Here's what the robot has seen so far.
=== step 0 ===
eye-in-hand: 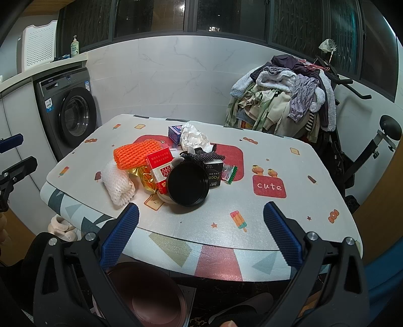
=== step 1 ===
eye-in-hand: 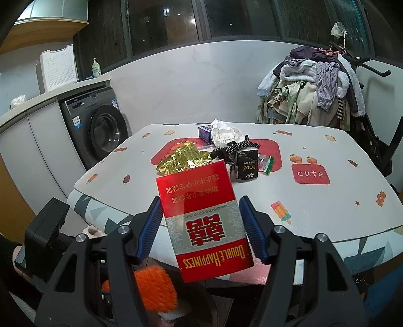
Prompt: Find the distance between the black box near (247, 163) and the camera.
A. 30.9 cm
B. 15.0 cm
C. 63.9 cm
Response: A

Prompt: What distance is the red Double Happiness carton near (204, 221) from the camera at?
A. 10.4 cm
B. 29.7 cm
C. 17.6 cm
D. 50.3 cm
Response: A

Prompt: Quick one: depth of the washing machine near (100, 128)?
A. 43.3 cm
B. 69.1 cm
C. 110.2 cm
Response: C

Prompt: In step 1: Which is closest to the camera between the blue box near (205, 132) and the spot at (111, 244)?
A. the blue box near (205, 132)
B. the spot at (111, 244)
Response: B

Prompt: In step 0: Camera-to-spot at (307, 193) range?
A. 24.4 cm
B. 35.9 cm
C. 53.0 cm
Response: B

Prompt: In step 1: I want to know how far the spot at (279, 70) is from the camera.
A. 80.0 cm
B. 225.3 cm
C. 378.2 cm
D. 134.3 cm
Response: A

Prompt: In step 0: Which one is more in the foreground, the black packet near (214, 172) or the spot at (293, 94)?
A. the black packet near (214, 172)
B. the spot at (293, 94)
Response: A

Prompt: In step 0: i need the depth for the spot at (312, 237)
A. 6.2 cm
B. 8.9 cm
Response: A

